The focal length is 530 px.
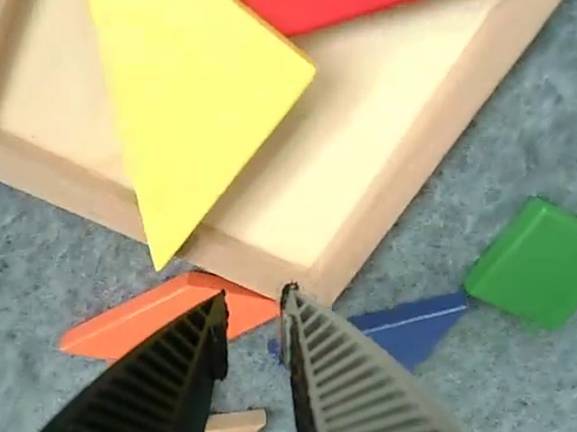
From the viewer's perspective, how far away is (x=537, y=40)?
0.14 metres

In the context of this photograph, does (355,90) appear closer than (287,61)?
No

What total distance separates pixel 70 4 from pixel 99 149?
36 millimetres

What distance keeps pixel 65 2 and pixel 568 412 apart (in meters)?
0.22

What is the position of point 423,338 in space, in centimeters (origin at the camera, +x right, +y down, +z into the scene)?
(4.4, 4.0, 17.5)

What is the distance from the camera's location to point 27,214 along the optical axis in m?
0.15

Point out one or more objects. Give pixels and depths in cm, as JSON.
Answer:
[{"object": "yellow triangle", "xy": [192, 81], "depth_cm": 12.2}]

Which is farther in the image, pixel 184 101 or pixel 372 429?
pixel 184 101

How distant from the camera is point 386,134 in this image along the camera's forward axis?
0.485 ft

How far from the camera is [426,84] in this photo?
143mm

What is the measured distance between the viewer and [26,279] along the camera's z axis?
0.525ft

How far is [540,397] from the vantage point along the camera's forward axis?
20.6 cm

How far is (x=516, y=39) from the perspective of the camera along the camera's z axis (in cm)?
13.3

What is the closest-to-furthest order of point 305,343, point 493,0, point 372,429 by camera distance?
1. point 372,429
2. point 305,343
3. point 493,0

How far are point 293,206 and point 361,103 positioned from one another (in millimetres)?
35

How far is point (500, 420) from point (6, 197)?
0.19 m

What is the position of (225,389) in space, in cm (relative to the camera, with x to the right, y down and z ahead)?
(-2.3, 6.3, 19.0)

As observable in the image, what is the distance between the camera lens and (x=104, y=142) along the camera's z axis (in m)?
0.14
